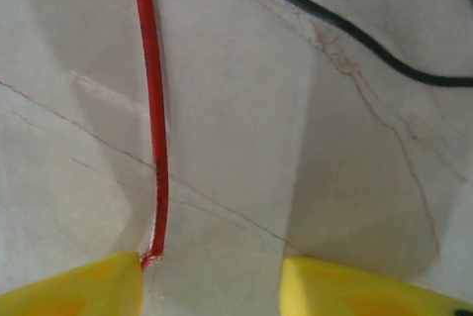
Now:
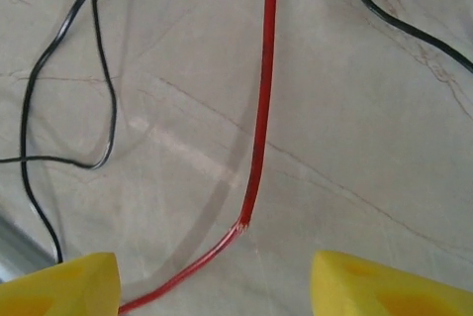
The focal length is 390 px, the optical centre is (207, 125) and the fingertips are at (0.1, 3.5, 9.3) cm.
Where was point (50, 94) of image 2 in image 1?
out of view
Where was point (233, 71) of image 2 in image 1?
[79, 65]
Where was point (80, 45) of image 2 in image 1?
out of view
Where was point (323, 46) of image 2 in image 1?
[191, 27]
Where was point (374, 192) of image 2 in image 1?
[268, 215]
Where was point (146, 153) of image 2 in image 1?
out of view
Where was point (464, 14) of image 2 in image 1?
out of view
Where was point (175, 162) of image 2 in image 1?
[28, 184]
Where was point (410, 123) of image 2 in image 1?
[306, 131]
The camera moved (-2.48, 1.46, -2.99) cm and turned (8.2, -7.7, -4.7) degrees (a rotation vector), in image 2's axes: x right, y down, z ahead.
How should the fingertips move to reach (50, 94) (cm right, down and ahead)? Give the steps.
In image 1: out of view, so can't triangulate
Depth by eye ≈ 15.8 cm
Right of the camera = (x − centre x) × depth / focal length = (50 − 207) × 15.8 / 390 = -6.4 cm
Down from the camera = (y − centre y) × depth / focal length = (94 − 125) × 15.8 / 390 = -1.3 cm
From the fingertips = (right, down, depth) − fingertips = (-6.4, -1.3, 15.8) − (0.1, 3.5, 9.3) = (-6.5, -4.8, 6.5) cm
Would closing now pinch that exact spot? no
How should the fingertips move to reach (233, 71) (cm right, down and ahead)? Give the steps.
In image 1: (79, 65)
Lens distortion: small
With the camera's turn undone = (79, 65) rotated by (-8.2, 7.7, 4.7) degrees = (139, 115)
Disparity in x = 139 − 233 = -94 px
Pixels from centre = 139 − 207 = -68 px
Depth = (focal length × move right − pixels from centre × move ahead) / disparity = (390 × (-2.48) − (-68) × (-2.99)) / (-94) = (-967.2 − 203.32) / (-94) = -1170.52 / (-94) = 12.5 cm
Right of the camera = (x − centre x) × depth / focal length = (233 − 207) × 12.5 / 390 = 0.8 cm
Down from the camera = (y − centre y) × depth / focal length = (71 − 125) × 12.5 / 390 = -1.7 cm
From the fingertips = (right, down, depth) − fingertips = (0.8, -1.7, 12.5) − (0.1, 3.5, 9.3) = (0.7, -5.2, 3.2) cm
Would closing now pinch that exact spot? no
